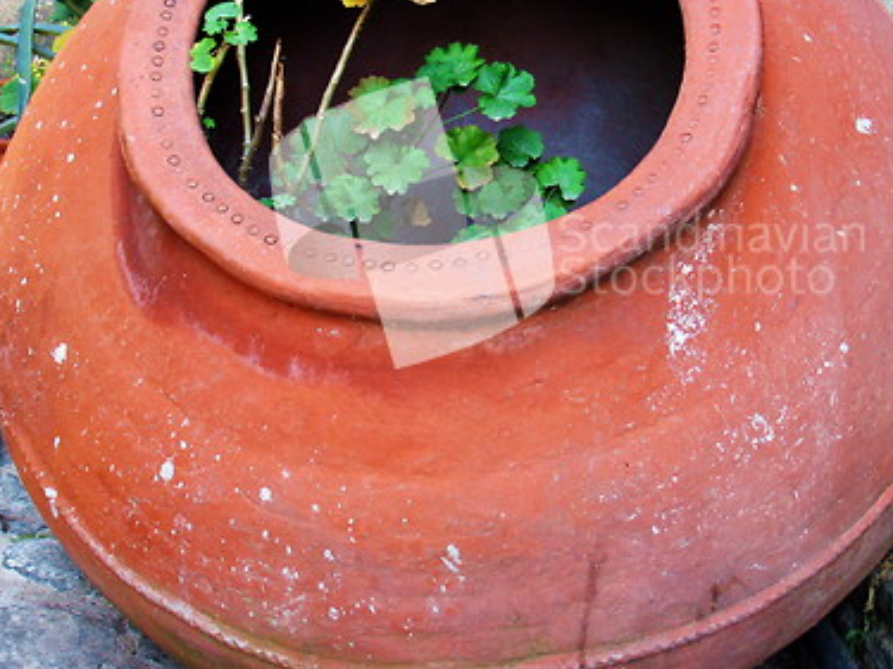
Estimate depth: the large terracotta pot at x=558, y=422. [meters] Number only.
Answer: 1.55
